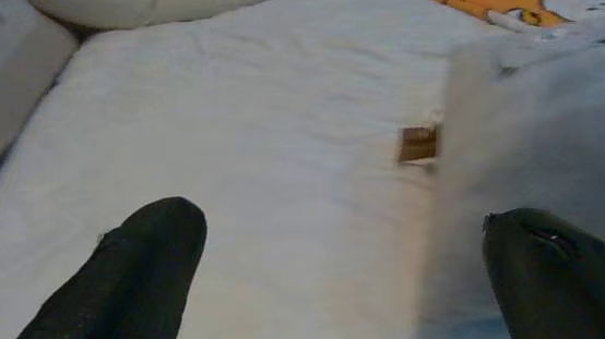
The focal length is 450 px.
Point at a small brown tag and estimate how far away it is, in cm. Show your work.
Pixel: (417, 143)
Edge pixels: (419, 125), (419, 162)
Span in pixels = 162 − 125 = 37 px
True span ≈ 3.5 cm
Depth = focal length × true span / span in pixels = 450 × 3.5 / 37 = 42.6 cm
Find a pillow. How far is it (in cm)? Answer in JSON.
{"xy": [546, 114], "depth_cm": 24.0}
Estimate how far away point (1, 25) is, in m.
0.65
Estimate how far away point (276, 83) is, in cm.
62.4
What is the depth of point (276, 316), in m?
0.30
